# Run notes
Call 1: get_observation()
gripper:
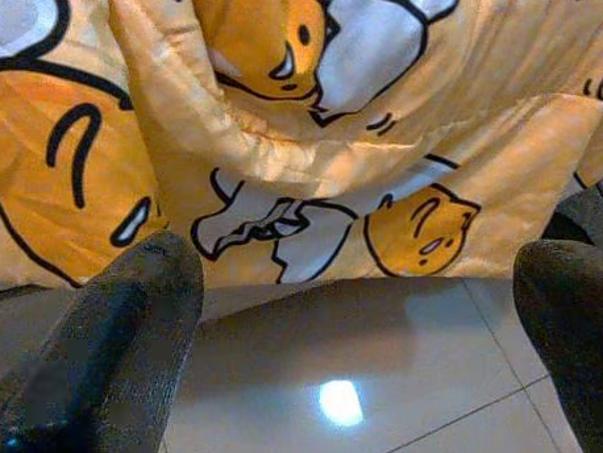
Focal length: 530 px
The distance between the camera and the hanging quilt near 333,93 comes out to 0.378 m.
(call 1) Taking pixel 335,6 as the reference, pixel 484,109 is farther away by 0.146 m.
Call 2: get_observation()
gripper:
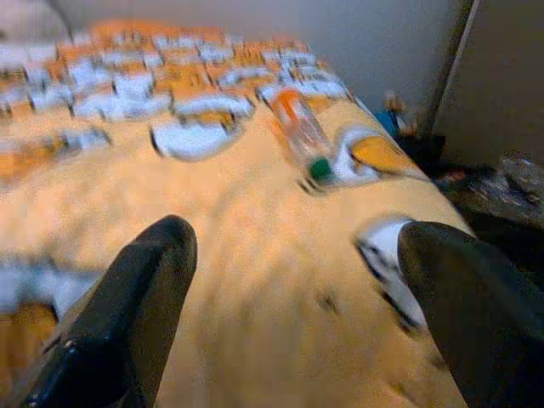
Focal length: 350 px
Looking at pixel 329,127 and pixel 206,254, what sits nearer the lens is pixel 206,254.
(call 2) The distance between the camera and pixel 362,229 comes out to 0.359 m.
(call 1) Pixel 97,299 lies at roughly 0.073 m from the camera.
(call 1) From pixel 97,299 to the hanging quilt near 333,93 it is 0.326 m.
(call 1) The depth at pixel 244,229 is 0.474 m.
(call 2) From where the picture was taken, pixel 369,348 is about 0.351 m away.
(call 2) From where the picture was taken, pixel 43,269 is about 0.318 m away.
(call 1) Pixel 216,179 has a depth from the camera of 0.401 m.
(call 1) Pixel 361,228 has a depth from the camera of 0.549 m.
